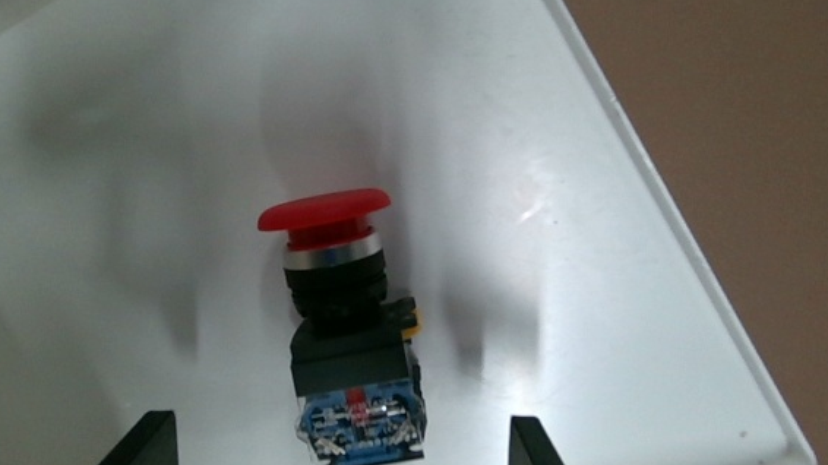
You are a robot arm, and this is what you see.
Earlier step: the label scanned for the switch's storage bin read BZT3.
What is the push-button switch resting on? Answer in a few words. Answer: A shiny white surface
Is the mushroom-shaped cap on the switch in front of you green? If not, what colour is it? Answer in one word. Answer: Red
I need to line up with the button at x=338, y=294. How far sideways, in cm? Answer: 0.2 left
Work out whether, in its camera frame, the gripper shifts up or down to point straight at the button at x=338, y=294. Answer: up
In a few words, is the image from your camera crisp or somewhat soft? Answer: Somewhat soft and grainy
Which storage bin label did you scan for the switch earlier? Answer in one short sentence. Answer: The scanned bin label was BZT3.
